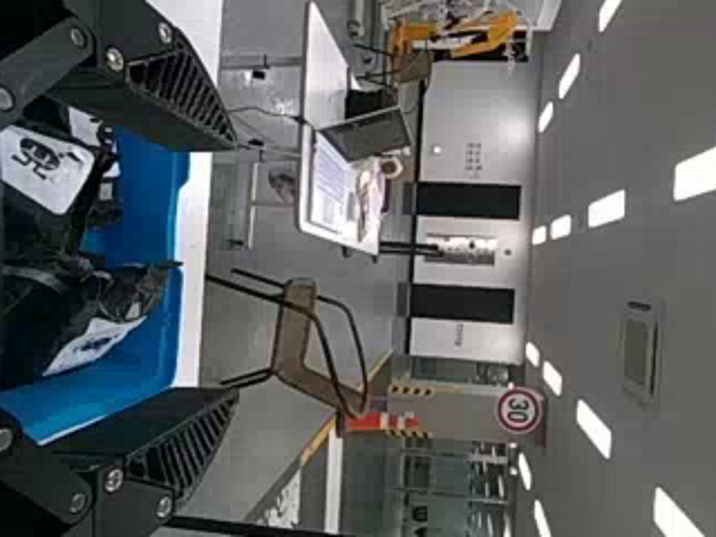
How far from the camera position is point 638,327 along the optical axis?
3967mm

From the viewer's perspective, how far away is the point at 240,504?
9.031 ft

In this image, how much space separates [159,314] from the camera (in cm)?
48.8

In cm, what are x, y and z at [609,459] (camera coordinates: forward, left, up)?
(465.7, -254.3, -193.9)

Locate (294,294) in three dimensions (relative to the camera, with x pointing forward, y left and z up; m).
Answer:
(2.069, 0.259, -0.107)

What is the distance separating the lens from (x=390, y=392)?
852.4 cm

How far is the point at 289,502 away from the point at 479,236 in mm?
7512

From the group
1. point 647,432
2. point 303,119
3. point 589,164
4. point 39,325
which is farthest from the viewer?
point 589,164

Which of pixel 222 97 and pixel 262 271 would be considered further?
pixel 262 271

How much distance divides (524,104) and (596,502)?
7114mm

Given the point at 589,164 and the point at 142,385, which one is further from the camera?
the point at 589,164

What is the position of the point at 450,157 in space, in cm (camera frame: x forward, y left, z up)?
(962.5, -188.1, 223.2)

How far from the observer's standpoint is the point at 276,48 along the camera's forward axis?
288.8 centimetres

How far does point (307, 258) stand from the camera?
376.5 centimetres

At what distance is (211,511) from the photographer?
2.423 meters

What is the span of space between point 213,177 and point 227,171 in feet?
0.405

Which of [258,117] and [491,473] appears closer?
[258,117]

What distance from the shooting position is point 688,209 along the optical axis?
3297 mm

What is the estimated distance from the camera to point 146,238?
1.601 feet

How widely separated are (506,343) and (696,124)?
747.1 centimetres

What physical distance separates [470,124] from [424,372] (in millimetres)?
5343

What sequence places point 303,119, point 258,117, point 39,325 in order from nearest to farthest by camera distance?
1. point 39,325
2. point 303,119
3. point 258,117

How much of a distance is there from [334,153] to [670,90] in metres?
3.651
